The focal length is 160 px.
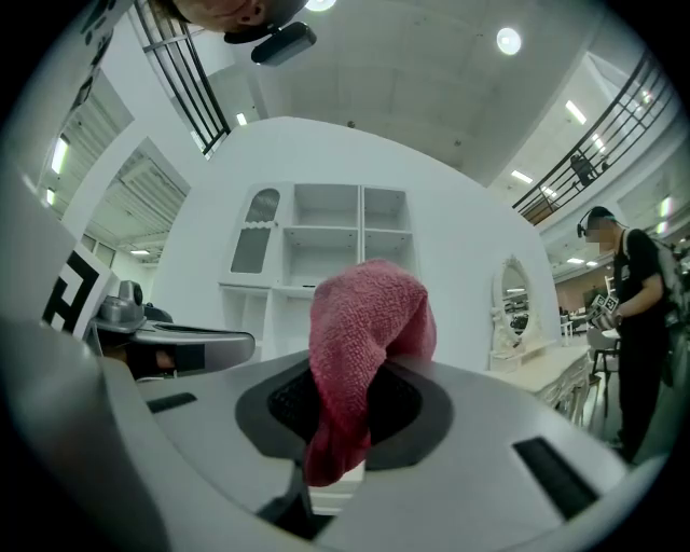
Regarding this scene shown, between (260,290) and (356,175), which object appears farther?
(356,175)

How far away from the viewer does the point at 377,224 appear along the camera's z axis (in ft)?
3.519

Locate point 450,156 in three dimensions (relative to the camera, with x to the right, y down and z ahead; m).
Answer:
(2.997, -3.386, 3.745)

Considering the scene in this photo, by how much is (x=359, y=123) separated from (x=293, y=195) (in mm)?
4240

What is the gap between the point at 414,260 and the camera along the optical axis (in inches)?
30.38

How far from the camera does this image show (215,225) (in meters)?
1.088

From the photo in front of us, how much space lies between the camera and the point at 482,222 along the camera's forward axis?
1.154 meters

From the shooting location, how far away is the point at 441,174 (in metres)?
1.330

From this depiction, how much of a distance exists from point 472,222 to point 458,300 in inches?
28.21

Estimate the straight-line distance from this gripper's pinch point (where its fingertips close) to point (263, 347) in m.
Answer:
0.675

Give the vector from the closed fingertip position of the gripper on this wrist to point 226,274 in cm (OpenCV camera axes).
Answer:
(-59.3, -3.8, 58.4)

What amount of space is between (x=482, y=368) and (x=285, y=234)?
1.488 meters

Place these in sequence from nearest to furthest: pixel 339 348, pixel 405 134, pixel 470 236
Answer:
pixel 339 348, pixel 470 236, pixel 405 134

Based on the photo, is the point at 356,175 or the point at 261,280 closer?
the point at 261,280

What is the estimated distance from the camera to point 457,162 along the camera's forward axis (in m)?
3.821

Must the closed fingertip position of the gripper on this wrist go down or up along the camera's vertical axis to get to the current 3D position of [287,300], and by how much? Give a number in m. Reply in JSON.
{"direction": "down", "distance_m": 0.118}

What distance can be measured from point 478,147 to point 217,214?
19.239 feet

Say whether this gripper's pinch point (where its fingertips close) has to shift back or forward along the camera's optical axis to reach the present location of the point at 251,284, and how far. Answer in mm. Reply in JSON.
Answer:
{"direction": "forward", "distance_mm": 575}

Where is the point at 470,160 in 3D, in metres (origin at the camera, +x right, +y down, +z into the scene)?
(3.516, -3.211, 3.472)

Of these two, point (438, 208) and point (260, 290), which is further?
point (438, 208)

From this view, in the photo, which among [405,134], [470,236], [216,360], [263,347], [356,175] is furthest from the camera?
[405,134]

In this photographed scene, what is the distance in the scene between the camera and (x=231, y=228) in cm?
107.8

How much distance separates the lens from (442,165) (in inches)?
54.52

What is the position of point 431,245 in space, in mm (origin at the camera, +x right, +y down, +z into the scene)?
(580, -182, 1053)

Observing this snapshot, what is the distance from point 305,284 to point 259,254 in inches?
12.66

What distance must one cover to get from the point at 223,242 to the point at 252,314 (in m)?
0.644

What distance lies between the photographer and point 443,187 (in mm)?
1264
